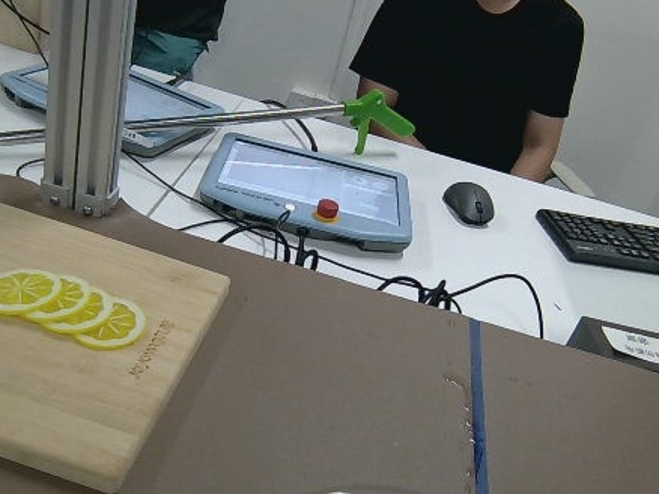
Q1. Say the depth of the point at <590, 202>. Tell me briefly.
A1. It's roughly 131.6 centimeters from the lens.

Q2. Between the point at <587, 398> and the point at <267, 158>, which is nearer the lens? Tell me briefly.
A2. The point at <587, 398>, I think.

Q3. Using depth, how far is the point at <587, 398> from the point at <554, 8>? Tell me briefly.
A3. They're about 116.3 centimeters apart.

